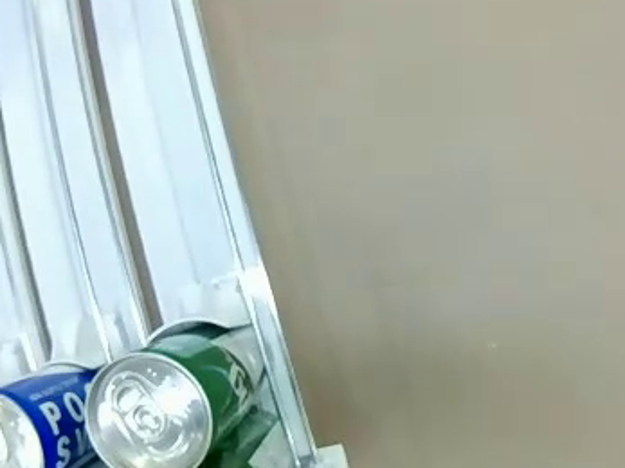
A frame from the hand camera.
Operator: What depth would a depth sensor at the camera report for the spot at (467, 429)?
Robot: Roughly 35.9 centimetres
Operator: please estimate depth for the spot at (316, 341)
Robot: Roughly 37.0 centimetres
Operator: I'd like the distance from the camera to the spot at (415, 121).
Robot: Roughly 36.6 centimetres
